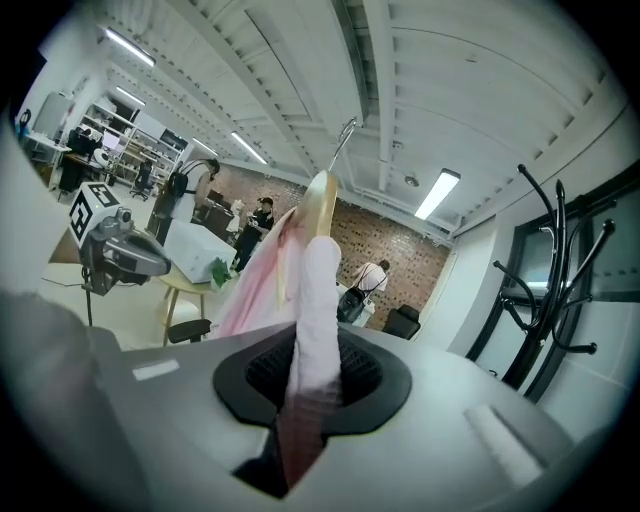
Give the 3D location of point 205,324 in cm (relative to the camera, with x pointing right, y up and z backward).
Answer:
(-55.3, -36.2, -58.6)

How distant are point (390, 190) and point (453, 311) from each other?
221.7cm

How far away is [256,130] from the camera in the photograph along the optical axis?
8.977ft

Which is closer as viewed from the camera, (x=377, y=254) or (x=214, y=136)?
(x=377, y=254)

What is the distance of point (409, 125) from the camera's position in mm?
1204

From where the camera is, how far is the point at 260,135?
2.880 meters

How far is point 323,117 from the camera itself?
1338 mm

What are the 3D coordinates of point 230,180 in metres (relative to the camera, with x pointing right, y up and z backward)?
(-3.276, 2.562, -4.804)

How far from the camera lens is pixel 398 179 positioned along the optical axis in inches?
86.75

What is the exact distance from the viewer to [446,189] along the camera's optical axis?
1.239 m

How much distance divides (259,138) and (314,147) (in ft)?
5.386

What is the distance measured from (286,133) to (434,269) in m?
3.645

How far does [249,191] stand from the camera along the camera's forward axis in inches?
168.67

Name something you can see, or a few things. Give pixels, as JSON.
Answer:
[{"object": "wire hook", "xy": [345, 135]}]

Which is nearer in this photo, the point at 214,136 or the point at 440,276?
the point at 440,276

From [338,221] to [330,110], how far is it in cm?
215.8

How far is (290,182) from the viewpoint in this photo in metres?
3.804
